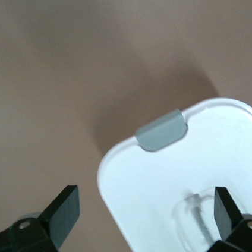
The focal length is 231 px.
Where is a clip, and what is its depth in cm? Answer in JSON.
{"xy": [159, 130], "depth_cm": 28.0}
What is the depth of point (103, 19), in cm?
42.3
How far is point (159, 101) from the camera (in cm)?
43.9
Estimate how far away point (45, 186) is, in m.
0.486
